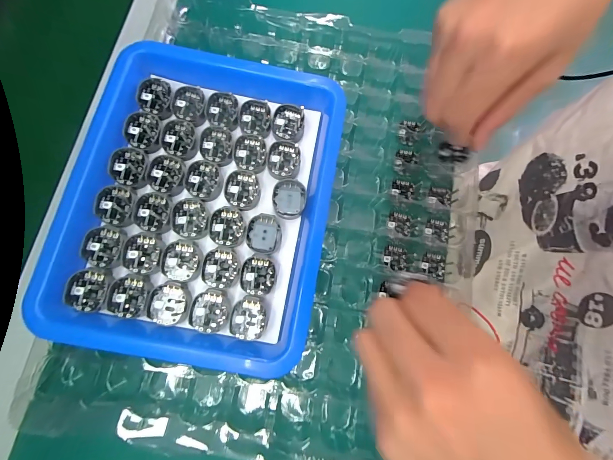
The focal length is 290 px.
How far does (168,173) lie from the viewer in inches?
8.34

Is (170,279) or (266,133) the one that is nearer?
(170,279)

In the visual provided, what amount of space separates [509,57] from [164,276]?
235mm

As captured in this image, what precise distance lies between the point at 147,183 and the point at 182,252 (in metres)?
0.057

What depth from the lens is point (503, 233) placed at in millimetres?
286

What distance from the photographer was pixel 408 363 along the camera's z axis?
12.4cm

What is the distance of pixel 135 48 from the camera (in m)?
0.217

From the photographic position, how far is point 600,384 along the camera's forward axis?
189mm

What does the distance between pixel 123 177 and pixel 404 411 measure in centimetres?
22.3

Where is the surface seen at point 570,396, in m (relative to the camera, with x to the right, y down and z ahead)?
(0.183, 0.116, 0.202)

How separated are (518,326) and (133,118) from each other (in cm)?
35.7

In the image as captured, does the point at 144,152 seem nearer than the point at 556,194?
Yes

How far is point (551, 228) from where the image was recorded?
25.2 cm

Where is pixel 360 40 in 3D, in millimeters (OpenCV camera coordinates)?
(51, -179, 277)

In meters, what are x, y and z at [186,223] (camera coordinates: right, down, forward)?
(-0.085, -0.005, 0.206)

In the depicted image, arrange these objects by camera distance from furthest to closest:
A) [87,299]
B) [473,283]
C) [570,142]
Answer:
1. [473,283]
2. [570,142]
3. [87,299]

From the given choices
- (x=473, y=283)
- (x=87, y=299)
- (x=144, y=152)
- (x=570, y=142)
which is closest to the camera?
(x=87, y=299)

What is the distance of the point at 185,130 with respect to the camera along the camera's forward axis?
220 millimetres

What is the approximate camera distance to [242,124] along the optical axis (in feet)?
0.739

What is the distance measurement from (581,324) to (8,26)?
4.304 feet

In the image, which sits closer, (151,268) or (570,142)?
(151,268)

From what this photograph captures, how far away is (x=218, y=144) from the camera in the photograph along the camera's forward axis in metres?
0.221

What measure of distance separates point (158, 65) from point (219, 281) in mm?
174
